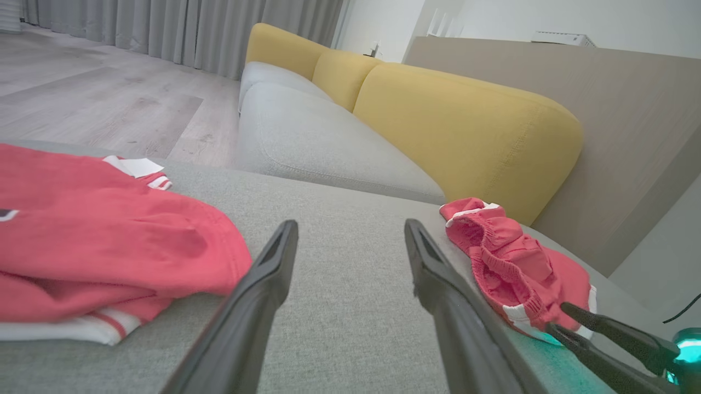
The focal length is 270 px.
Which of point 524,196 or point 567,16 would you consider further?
point 567,16

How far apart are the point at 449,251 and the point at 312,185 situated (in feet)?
0.743

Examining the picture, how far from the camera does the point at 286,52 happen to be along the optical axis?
2.455 metres

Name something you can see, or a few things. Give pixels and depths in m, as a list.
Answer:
- folded jersey (93, 245): 0.147 m

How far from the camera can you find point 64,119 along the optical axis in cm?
106.1

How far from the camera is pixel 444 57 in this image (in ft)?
4.720

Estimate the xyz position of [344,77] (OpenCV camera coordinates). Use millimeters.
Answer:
(-48, -886, 1797)

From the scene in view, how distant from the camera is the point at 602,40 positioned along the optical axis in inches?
40.18

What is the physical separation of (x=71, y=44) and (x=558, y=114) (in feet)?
11.526

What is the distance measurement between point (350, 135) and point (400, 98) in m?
0.468

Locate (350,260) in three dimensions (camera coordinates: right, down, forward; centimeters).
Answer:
(-0.1, 5.3, 27.1)

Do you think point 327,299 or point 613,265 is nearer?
point 327,299

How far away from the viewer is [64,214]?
15.2cm

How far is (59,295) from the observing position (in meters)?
0.130

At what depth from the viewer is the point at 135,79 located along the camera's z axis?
73.85 inches

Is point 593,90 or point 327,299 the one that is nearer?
point 327,299

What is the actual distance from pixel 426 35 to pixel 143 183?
199.4 centimetres

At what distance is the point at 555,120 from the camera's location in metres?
0.695
